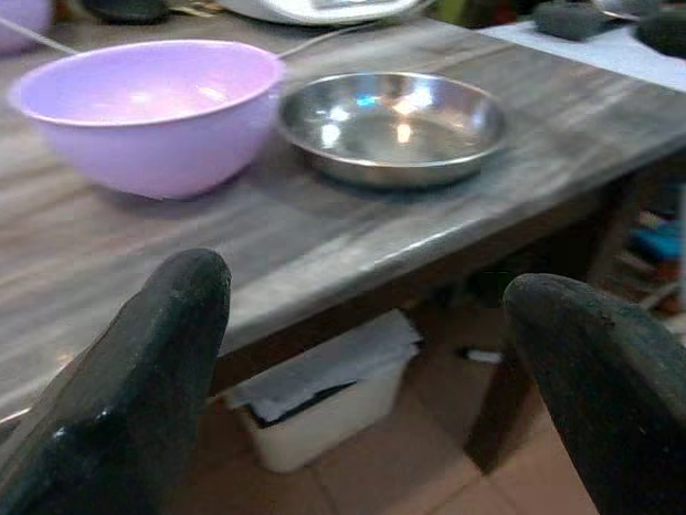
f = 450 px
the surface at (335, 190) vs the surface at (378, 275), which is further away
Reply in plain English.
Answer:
Ranking the surface at (335, 190) and the surface at (378, 275) by depth, the farther comes out as the surface at (335, 190).
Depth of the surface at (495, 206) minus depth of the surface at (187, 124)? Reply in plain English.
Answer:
The difference in camera distance, the surface at (495, 206) minus the surface at (187, 124), is 0.048 m.
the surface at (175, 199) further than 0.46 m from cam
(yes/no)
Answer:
no
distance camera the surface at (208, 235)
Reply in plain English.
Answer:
From where the picture was taken, the surface at (208, 235) is about 0.231 m away.
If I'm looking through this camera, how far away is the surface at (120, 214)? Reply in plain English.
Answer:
Relative to the camera, the surface at (120, 214) sits at a depth of 0.245 m.
